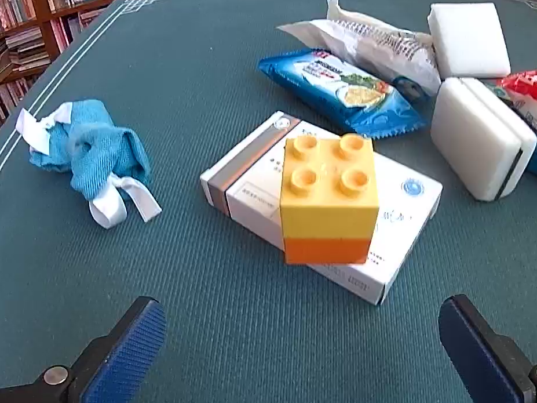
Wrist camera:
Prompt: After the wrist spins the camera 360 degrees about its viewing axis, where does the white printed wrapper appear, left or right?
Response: Right

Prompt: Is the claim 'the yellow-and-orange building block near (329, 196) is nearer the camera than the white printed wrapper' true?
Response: Yes

